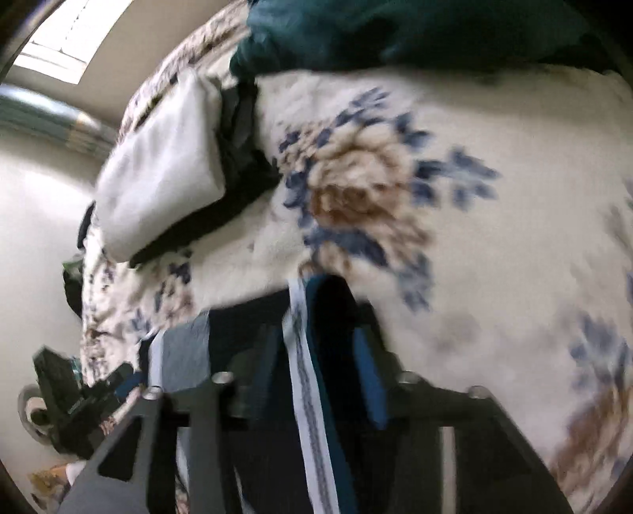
From where the picture was taken, point (343, 102) is about 23 cm away.
The real-world distance between point (247, 180) and point (470, 136) is approximately 24 cm.
Of point (470, 136) and point (247, 180), the one in front from the camera's view is point (470, 136).
The depth of point (127, 311) exceeds that of point (208, 246) by 10 cm.
Point (301, 137) lies at roughly 25 cm from the camera.
In the real scene, point (399, 172) and point (127, 311) are separated by 54 cm, point to point.
Point (399, 172) lies at roughly 20 cm from the camera.
The estimated distance from point (208, 246) to point (301, 137) is 18 cm.
